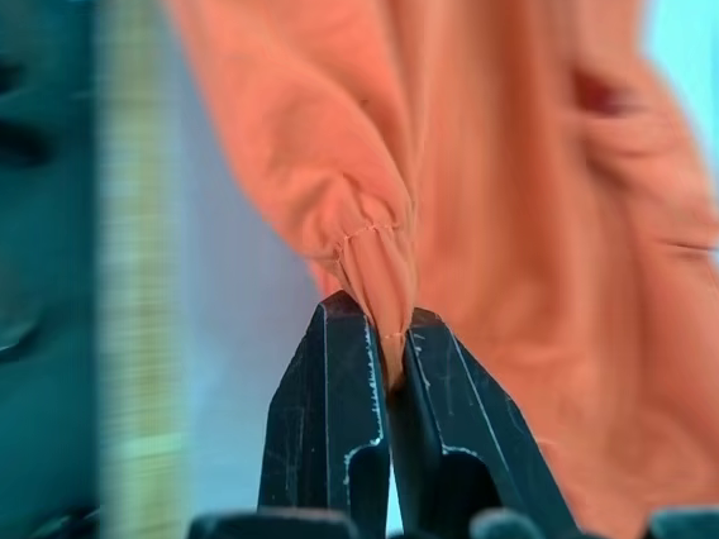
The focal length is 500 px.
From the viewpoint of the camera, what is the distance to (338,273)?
0.281 ft

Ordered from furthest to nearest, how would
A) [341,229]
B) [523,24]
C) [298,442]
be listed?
[523,24] → [341,229] → [298,442]

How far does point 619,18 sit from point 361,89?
5.31 inches

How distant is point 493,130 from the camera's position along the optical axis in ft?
0.495

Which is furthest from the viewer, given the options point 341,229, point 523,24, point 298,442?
point 523,24

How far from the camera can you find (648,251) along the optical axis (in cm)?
18.0

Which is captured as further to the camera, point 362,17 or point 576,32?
point 576,32

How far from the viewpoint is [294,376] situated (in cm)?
7.1

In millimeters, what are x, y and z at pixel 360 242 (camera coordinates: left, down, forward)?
(0, -4, 83)

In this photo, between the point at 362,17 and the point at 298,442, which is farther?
the point at 362,17

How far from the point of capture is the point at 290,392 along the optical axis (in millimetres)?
68

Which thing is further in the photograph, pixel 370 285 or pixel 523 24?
pixel 523 24

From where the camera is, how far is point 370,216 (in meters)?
0.087

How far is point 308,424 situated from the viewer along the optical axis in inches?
2.45

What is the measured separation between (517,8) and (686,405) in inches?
5.74

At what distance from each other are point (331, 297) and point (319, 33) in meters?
0.054

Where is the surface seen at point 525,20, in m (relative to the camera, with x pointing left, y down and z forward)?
(-0.052, -0.078, 0.159)

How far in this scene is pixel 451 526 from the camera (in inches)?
2.50

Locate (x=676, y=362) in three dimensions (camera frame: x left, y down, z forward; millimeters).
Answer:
(-112, 33, 179)

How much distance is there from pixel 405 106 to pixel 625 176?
4.44 inches

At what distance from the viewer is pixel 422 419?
0.214 ft

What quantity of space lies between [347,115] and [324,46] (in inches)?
0.67
